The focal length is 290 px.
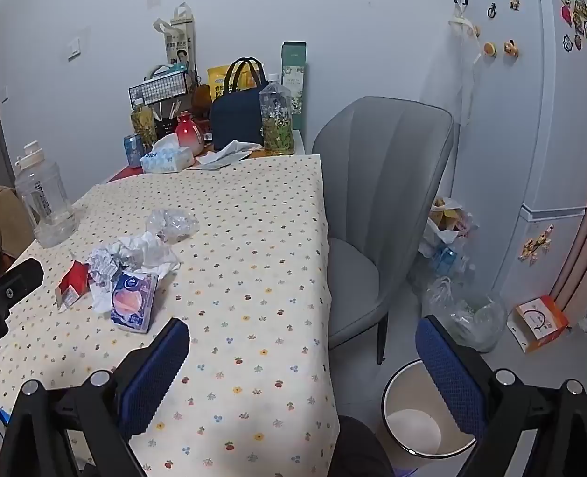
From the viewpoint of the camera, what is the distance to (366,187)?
0.81 m

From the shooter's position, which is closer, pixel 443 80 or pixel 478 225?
pixel 443 80

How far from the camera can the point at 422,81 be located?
39.71 inches

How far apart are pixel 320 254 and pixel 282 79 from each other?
0.85 metres

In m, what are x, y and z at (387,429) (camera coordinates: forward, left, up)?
(0.439, -0.176, -0.367)

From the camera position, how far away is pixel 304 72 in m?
1.01

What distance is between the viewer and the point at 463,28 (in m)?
0.78

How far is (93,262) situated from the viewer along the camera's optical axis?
1.057ft

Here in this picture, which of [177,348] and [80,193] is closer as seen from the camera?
[177,348]

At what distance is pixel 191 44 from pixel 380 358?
1429 mm

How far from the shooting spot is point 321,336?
0.948ft

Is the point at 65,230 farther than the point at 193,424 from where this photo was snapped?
Yes

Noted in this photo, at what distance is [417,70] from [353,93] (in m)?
0.31

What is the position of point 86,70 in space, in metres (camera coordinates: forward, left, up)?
(0.928, 1.007, 0.804)

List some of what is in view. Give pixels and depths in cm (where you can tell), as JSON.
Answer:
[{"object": "white trash bin", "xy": [422, 416], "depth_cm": 62.9}, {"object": "packet", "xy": [133, 302], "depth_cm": 29.0}, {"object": "grey chair", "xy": [376, 197], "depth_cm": 79.1}, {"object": "fridge", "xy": [544, 103]}]

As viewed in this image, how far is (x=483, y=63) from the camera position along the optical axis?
77.7 centimetres

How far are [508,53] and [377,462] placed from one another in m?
1.17

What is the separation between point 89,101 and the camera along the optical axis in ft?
3.34
